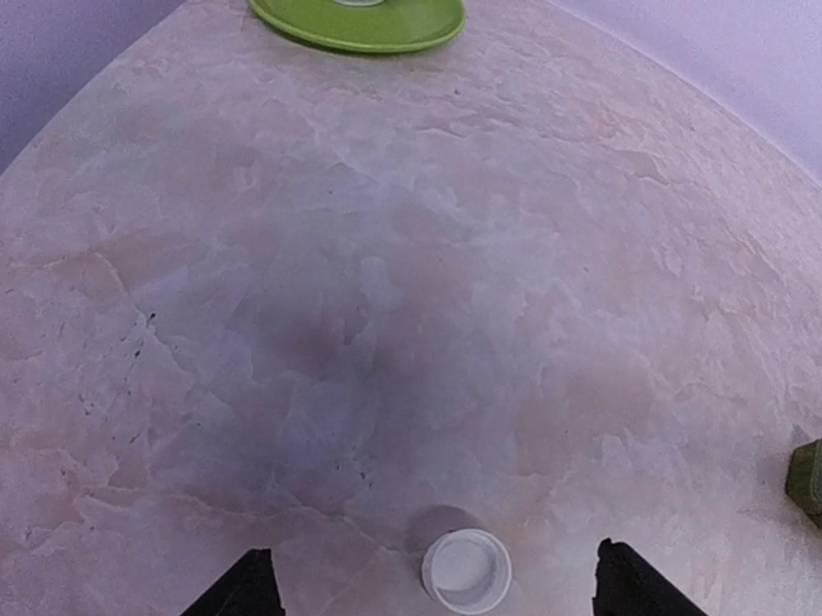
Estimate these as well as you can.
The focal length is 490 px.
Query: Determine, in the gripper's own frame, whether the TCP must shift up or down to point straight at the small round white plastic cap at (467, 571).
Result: down
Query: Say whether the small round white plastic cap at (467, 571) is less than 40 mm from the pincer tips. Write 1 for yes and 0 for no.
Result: 0
